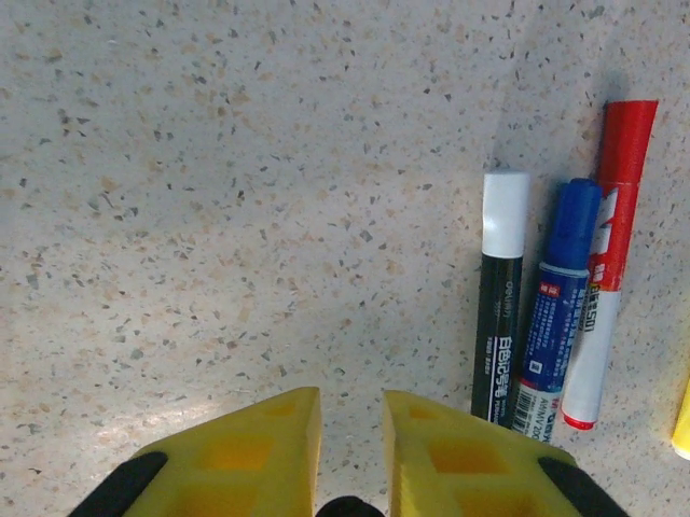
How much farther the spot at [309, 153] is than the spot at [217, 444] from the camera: 6.4cm.
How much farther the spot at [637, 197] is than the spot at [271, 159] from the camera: 3.7cm.
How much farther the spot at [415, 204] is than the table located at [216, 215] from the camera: 2.1cm.
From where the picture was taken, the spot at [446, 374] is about 17.5cm away.
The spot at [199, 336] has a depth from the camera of 13.7cm.
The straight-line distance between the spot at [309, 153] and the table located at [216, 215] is 3.5cm.
